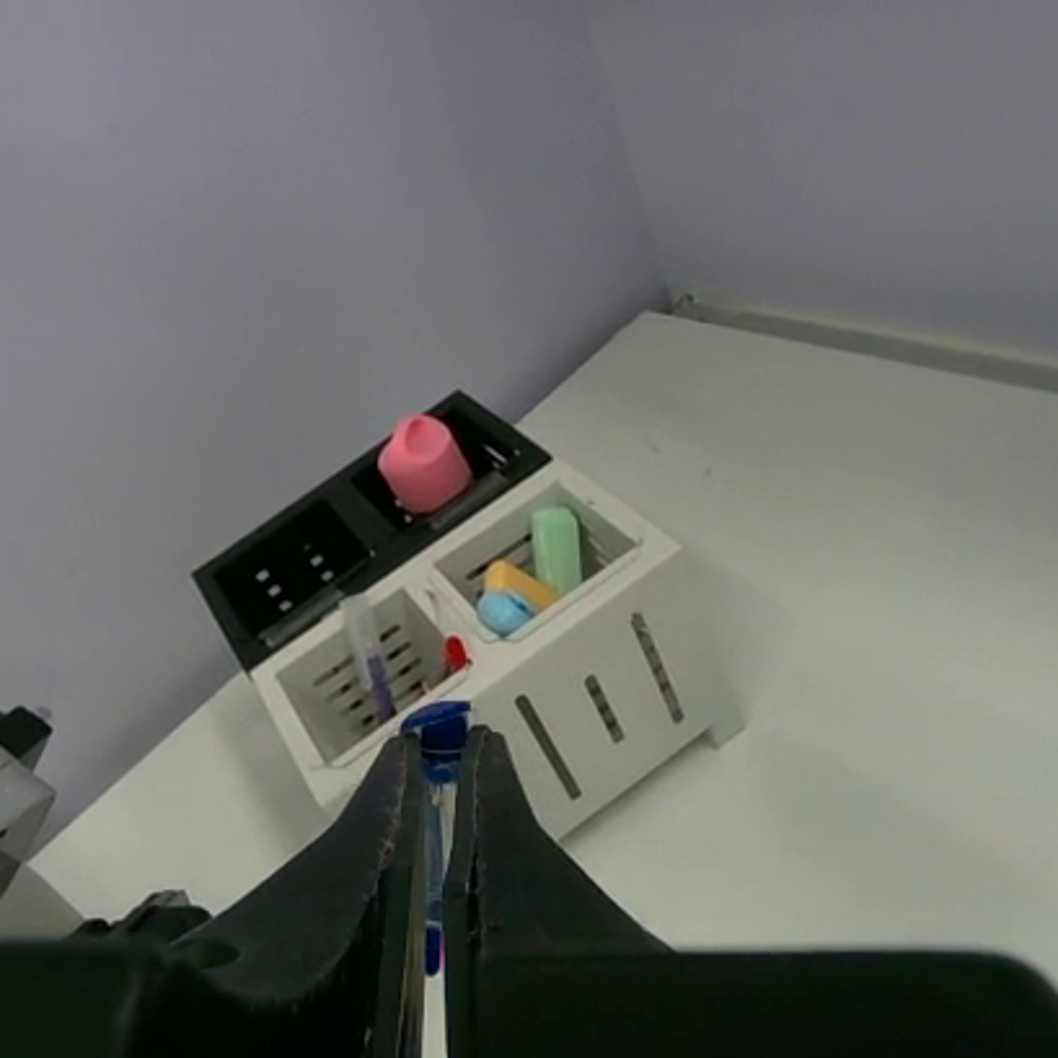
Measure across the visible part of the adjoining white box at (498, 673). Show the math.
True size ≈ 14.9 cm
Edges: (419, 554), (591, 812)
Size in pixels = √((591 - 419)² + (812 - 554)²) = 310 px
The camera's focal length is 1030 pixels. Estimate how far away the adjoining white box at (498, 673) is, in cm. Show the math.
Depth = focal length · true size / size in pixels = 1030 · 14.9 / 310 = 49.5 cm
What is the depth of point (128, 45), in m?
0.551
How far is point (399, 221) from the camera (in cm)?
68.8
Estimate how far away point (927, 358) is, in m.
0.685
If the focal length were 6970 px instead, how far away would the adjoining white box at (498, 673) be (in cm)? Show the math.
Depth = focal length · true size / size in pixels = 6970 · 14.9 / 310 = 335.0 cm
